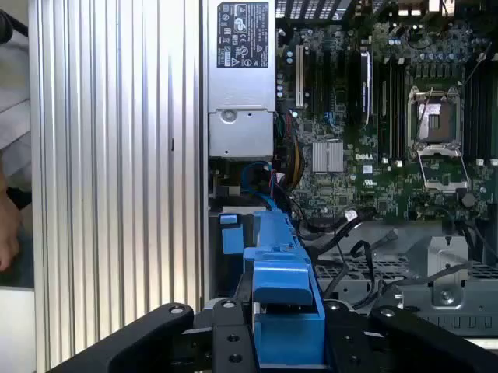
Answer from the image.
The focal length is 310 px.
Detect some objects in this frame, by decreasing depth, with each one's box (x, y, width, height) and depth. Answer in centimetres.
1. black cable: [0, 10, 28, 27]; 48.7 cm
2. black cable: [350, 240, 25, 70]; 45.8 cm
3. black cable: [460, 223, 22, 38]; 45.1 cm
4. black cable: [290, 199, 57, 34]; 44.5 cm
5. green motherboard: [277, 23, 219, 198]; 44.2 cm
6. blue cable: [241, 162, 37, 48]; 37.6 cm
7. black cable: [359, 273, 28, 35]; 35.6 cm
8. black cable: [381, 262, 91, 33]; 33.3 cm
9. black cable: [307, 207, 70, 54]; 31.5 cm

